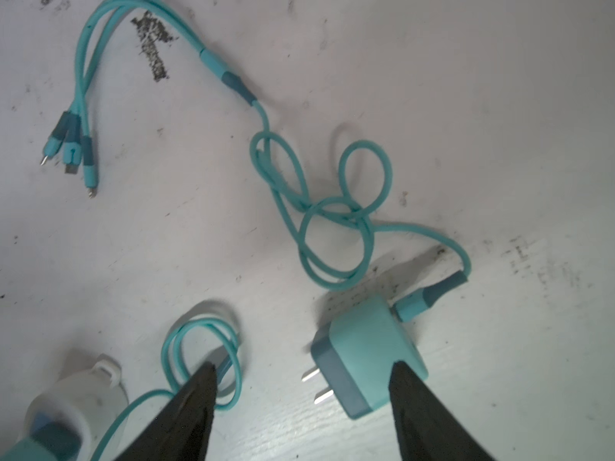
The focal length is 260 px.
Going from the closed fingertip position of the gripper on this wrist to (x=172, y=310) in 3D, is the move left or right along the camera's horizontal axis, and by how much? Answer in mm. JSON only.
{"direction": "left", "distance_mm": 89}

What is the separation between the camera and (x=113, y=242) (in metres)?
0.181

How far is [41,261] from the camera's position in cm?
19.2

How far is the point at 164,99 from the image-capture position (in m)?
0.171

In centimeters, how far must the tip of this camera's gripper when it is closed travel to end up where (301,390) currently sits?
7.9

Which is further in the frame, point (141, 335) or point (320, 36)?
point (141, 335)

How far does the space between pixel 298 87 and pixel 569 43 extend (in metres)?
0.142

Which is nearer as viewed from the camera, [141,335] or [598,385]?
[598,385]

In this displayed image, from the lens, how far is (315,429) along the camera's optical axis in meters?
0.160

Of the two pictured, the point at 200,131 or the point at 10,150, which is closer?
the point at 200,131

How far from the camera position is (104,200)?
0.594 ft

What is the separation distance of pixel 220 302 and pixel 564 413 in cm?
19.8

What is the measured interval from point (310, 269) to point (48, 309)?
0.201 meters

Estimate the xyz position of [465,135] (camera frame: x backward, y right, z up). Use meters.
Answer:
(-0.141, 0.086, 0.049)

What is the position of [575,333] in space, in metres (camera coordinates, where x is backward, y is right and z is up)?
(-0.136, 0.139, -0.050)

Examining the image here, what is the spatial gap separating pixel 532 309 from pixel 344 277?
0.325ft

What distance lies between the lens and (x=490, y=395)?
143 millimetres

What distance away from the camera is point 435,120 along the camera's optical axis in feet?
0.472

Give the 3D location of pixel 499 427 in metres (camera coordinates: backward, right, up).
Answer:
(-0.143, 0.105, -0.100)

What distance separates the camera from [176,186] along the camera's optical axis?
0.563 feet

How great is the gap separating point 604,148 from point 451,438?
15.9 centimetres

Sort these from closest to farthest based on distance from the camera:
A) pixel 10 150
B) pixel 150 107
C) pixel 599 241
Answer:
1. pixel 599 241
2. pixel 150 107
3. pixel 10 150

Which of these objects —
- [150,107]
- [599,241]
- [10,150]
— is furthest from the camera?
[10,150]

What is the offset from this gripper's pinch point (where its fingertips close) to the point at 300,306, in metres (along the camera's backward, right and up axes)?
(-0.065, -0.003, 0.005)

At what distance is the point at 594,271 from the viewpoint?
0.133 meters

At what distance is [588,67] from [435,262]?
0.388 feet

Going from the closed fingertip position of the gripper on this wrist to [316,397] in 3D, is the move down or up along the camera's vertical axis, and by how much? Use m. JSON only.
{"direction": "down", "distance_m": 0.047}
